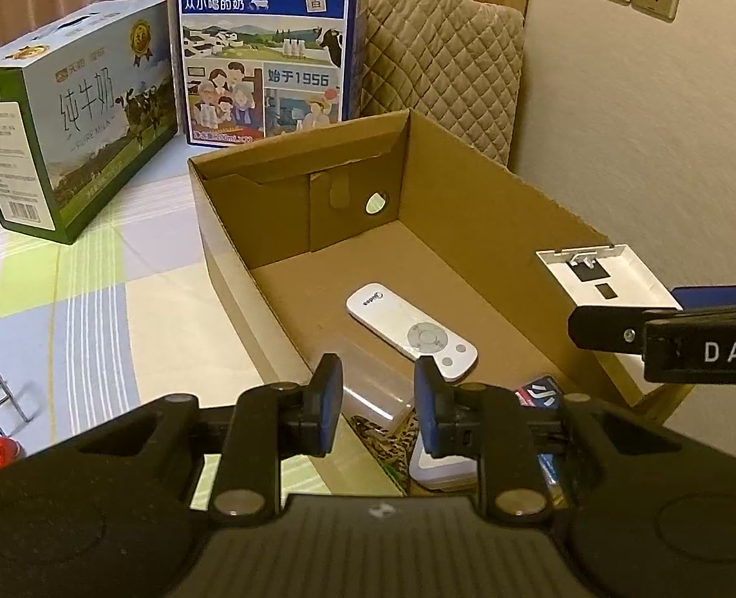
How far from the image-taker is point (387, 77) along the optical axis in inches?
25.71

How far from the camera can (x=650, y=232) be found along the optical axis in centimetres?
72.4

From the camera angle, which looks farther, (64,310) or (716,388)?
(716,388)

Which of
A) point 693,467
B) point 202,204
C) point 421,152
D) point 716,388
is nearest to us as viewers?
point 693,467

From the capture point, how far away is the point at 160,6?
48.1 centimetres

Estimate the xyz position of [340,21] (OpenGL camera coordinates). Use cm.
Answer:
(-3.1, 29.8, -45.9)

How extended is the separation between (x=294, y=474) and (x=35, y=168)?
370 millimetres

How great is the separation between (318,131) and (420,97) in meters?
0.394

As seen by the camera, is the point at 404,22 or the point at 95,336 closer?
the point at 95,336

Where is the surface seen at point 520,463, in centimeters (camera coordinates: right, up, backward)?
(2.5, -2.7, -7.3)

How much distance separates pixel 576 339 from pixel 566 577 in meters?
0.156

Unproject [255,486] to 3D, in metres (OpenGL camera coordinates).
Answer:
(-0.017, -0.029, -0.068)

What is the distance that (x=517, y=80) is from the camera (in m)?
0.771

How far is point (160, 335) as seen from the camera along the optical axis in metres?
0.377

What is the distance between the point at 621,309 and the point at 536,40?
2.677 feet

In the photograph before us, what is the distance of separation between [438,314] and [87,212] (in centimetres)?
38.7

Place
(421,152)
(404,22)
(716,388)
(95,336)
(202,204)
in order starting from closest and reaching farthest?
1. (202,204)
2. (95,336)
3. (421,152)
4. (404,22)
5. (716,388)

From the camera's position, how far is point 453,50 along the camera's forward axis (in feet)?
2.231

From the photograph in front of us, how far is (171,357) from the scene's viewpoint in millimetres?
364

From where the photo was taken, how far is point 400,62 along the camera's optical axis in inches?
25.48

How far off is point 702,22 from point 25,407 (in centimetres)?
92.6

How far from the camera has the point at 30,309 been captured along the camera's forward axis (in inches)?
14.82

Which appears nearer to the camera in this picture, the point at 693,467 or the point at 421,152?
the point at 693,467
